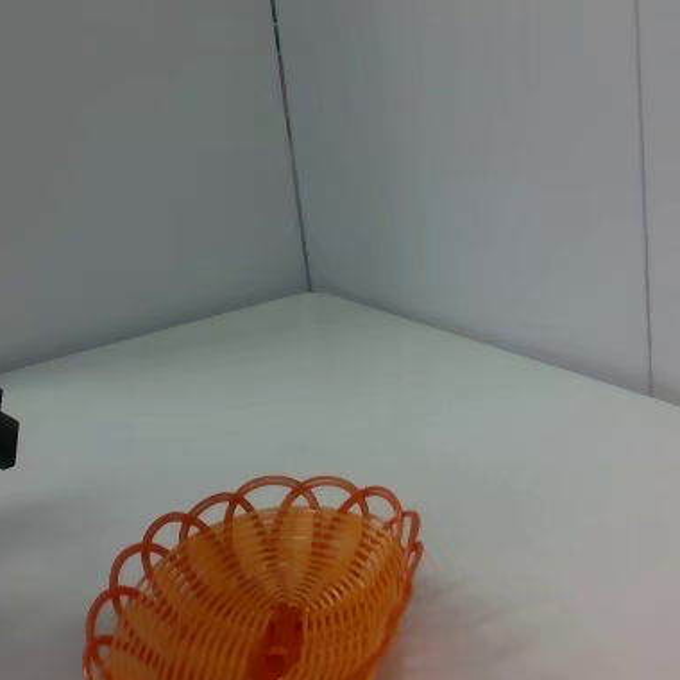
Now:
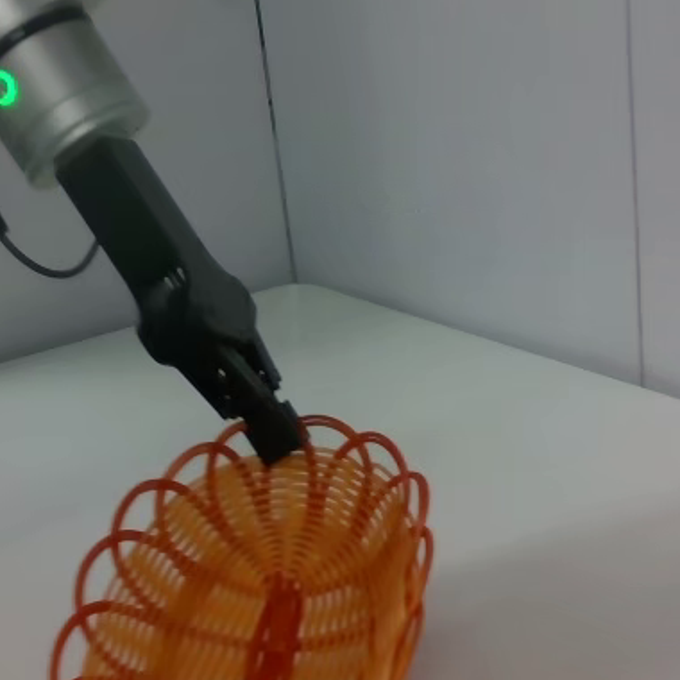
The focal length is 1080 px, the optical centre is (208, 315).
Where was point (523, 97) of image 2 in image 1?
[532, 112]
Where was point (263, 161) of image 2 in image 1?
[277, 173]
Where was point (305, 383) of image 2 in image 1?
[318, 391]
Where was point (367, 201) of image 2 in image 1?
[380, 212]
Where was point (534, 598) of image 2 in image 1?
[541, 599]
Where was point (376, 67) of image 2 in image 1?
[389, 81]
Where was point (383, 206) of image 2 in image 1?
[395, 217]
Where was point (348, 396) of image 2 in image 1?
[360, 403]
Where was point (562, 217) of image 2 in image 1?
[571, 229]
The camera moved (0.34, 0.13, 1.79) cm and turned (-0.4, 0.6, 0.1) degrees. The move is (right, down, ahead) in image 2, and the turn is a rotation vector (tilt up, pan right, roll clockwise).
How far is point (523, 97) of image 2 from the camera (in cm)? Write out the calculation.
Match in image 1: (532, 112)
Lens distortion: small
With the camera's turn undone = (532, 112) rotated by (0.4, -0.6, -0.1) degrees = (520, 104)
Parallax in y = 104 − 97 = 7 px, too small to triangulate
Estimated depth ≈ 67.3 cm
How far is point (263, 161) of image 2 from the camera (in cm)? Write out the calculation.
Match in image 1: (277, 173)
Lens distortion: small
With the camera's turn undone = (277, 173) rotated by (0.4, -0.6, -0.1) degrees = (265, 165)
Parallax in y = 165 − 161 = 4 px, too small to triangulate
Estimated depth ≈ 99.3 cm
